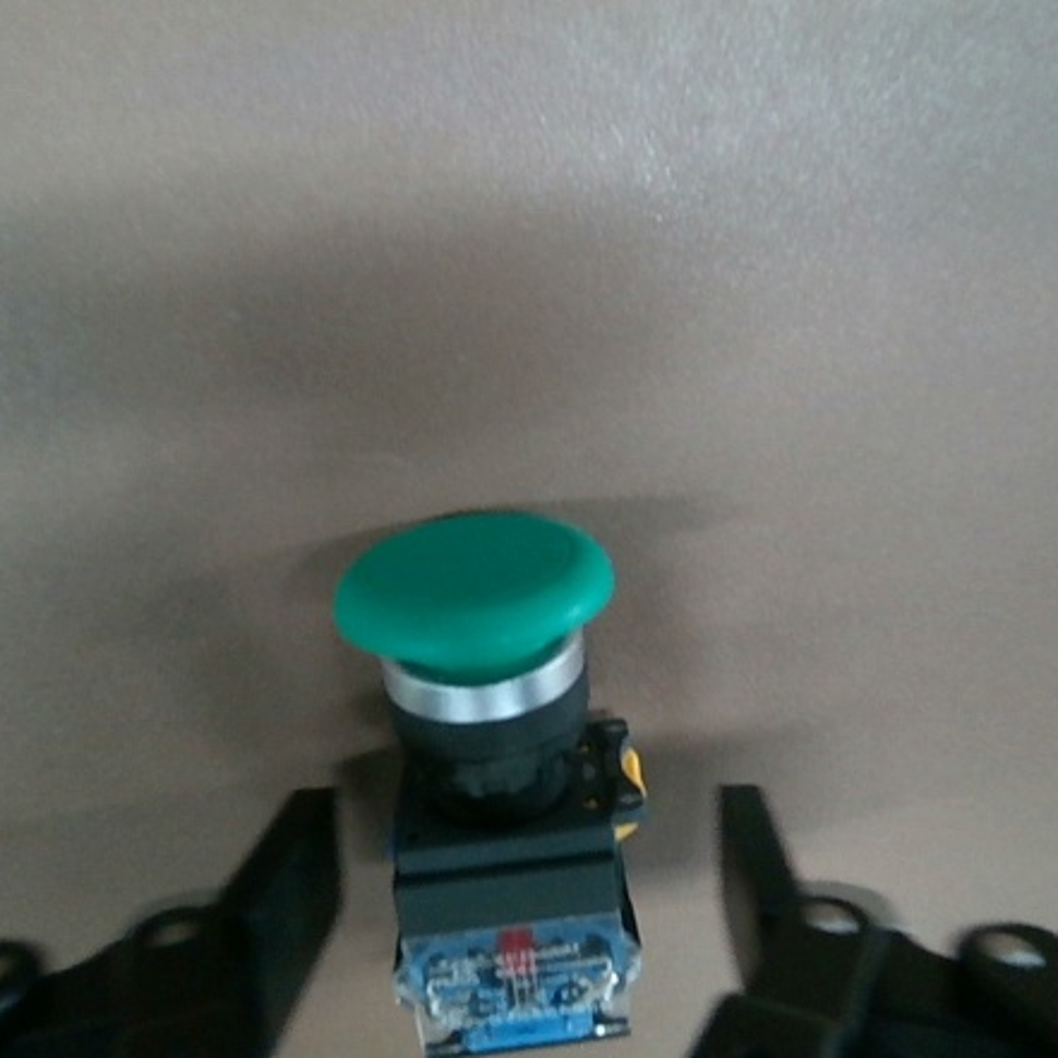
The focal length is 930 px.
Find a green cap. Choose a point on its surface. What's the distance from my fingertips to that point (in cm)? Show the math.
Where the fingertips would meet: at (527, 824), depth ≈ 16.4 cm
Green cap: at (469, 600), depth ≈ 12.6 cm
Ahead = object depth − fingertip depth = 12.6 − 16.4 = -3.8 cm
Right of the fingertips ≈ -0.5 cm
Down from the fingertips ≈ -4.4 cm
Total distance = √(ahead² + right² + down²) = √((-3.8)² + (-0.5)² + (-4.4)²) = 5.8 cm
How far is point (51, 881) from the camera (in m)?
0.161
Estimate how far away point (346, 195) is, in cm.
13.4
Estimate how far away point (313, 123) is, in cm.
13.1
